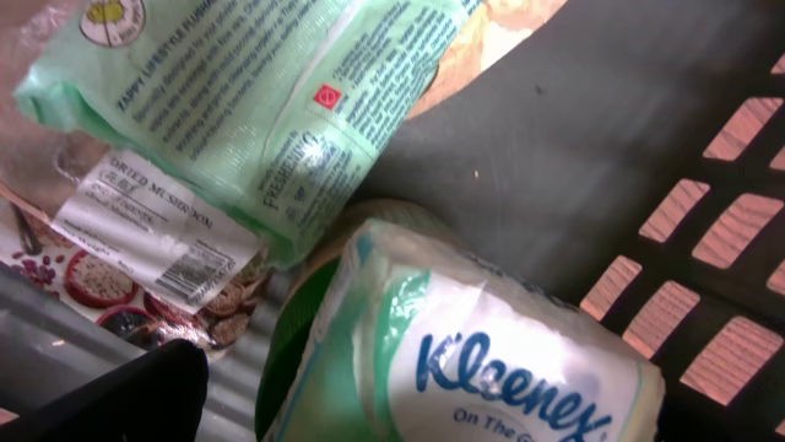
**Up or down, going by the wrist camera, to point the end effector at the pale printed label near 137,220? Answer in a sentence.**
Move the hand up.

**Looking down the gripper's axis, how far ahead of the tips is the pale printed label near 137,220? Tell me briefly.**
Roughly 1.2 inches.

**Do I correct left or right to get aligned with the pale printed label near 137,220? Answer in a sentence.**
The answer is left.

